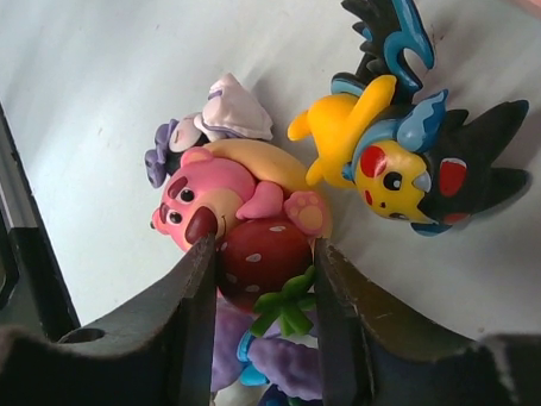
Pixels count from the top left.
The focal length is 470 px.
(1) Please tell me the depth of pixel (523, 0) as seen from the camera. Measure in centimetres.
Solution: 13.6 cm
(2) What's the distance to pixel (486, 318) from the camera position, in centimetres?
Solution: 14.0 cm
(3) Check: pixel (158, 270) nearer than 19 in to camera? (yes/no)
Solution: yes
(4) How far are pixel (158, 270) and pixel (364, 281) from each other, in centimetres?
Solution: 16.4 cm
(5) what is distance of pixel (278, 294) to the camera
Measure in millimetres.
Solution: 133 mm
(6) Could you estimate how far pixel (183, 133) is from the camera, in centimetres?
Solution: 18.7 cm
